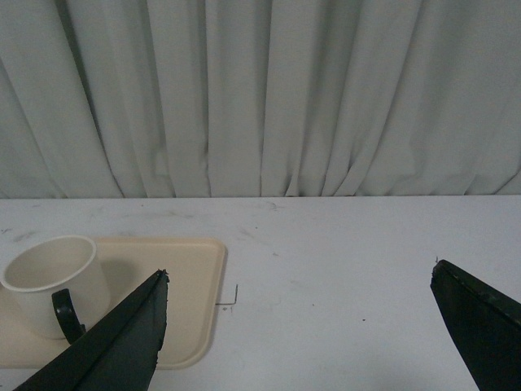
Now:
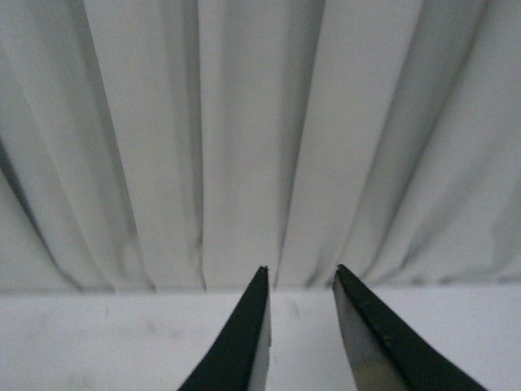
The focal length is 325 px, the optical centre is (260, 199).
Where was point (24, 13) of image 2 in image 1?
out of view
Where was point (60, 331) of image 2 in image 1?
[110, 222]
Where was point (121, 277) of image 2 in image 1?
[153, 181]
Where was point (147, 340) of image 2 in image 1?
[170, 226]
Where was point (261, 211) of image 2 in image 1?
[244, 121]
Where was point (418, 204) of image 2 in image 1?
[346, 115]
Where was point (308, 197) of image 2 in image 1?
[274, 110]
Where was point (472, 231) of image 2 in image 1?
[389, 138]
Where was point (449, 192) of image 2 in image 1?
[365, 106]
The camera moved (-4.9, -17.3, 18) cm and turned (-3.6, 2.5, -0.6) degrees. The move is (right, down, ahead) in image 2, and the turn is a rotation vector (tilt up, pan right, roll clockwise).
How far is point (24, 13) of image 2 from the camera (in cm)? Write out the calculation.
In image 1: out of view, so can't triangulate
Estimated depth: about 23.5 cm
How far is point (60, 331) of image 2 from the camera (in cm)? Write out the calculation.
In image 1: (110, 222)
Lens distortion: small
Corrected for the turn = (110, 222) rotated by (3.6, -2.5, 0.6) degrees = (93, 200)
Parallax in y = 200 - 331 = -131 px
Pixels from centre = 200 - 199 = 1 px
Depth = (focal length * move down - pixels from centre * move ahead) / parallax = (325 * (-17.3) - 1 * 18) / (-131) = (-5622.5 - 18) / (-131) = -5640.5 / (-131) = 43.1 cm
